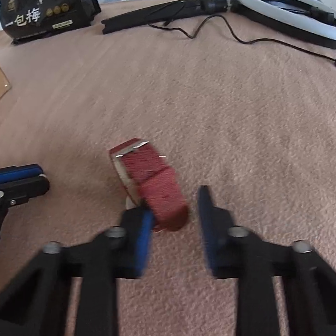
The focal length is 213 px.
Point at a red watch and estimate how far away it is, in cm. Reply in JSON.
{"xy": [156, 183], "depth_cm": 10.0}
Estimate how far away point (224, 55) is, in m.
0.233
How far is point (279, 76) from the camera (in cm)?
20.6
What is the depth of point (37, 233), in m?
0.129
